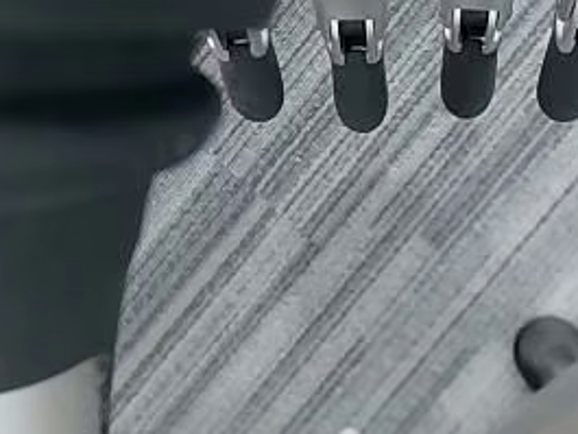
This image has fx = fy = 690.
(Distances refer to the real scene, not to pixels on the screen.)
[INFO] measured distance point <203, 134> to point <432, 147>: 551 millimeters
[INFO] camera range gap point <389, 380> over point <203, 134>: 522 millimeters
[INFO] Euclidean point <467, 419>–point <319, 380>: 133 millimeters
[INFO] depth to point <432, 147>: 600 millimeters
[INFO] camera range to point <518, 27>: 596 millimeters
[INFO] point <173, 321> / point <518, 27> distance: 398 millimeters
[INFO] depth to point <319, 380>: 601 millimeters
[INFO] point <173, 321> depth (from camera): 627 millimeters
